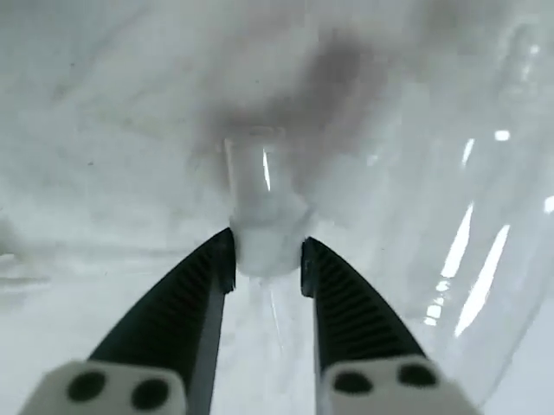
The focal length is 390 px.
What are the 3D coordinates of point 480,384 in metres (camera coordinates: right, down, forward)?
(0.088, 0.080, 0.176)

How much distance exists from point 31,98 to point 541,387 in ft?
0.750

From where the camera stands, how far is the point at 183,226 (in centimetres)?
14.5

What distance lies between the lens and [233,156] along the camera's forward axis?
0.131 metres

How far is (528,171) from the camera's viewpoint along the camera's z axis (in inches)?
5.11

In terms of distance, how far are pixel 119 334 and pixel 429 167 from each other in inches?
4.02

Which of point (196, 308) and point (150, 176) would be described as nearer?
point (196, 308)

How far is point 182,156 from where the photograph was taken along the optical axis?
0.133 metres

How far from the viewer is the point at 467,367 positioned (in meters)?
0.173

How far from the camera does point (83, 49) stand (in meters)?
0.121

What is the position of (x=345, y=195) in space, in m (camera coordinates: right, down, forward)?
(0.021, -0.004, 0.136)

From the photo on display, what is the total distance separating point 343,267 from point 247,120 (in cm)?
5.6

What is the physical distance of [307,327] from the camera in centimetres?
16.6

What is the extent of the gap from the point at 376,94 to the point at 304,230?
0.171 ft

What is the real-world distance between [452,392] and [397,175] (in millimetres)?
73

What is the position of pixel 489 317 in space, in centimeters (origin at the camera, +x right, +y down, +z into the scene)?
(8.3, 4.5, 16.0)

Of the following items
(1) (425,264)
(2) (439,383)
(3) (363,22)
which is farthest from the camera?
(1) (425,264)

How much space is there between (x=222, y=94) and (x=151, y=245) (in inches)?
2.57

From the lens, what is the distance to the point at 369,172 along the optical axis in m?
0.131

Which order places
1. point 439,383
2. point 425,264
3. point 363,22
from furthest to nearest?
1. point 425,264
2. point 363,22
3. point 439,383

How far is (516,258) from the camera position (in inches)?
5.77

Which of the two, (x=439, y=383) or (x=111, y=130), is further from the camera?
(x=111, y=130)
